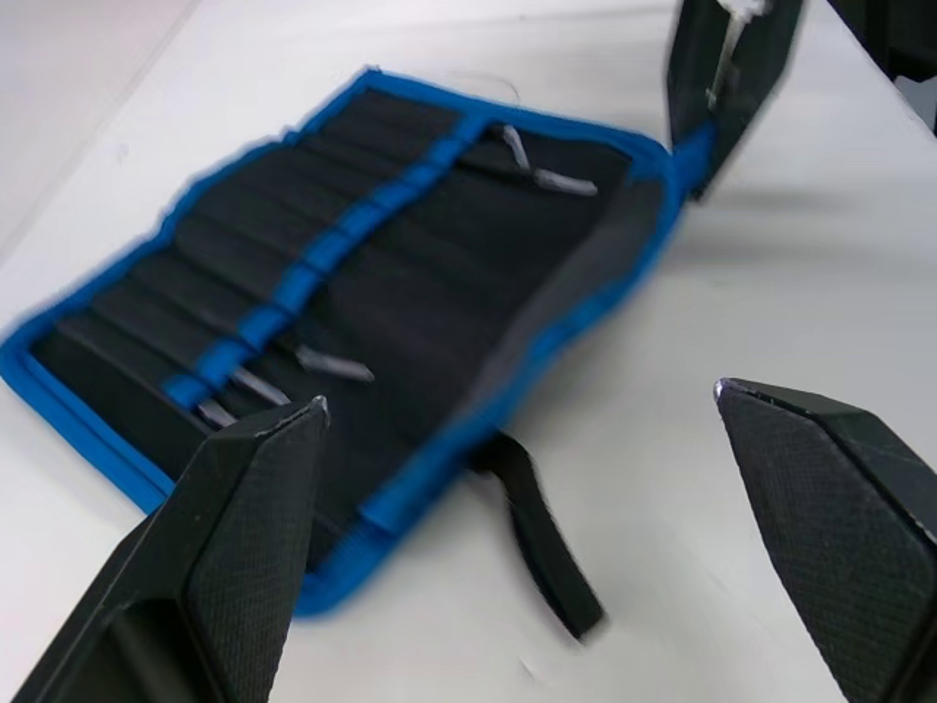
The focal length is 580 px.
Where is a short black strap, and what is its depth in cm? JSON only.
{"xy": [502, 457], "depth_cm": 16.1}
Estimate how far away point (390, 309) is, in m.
0.20
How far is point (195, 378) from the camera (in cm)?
19.2
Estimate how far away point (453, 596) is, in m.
0.14
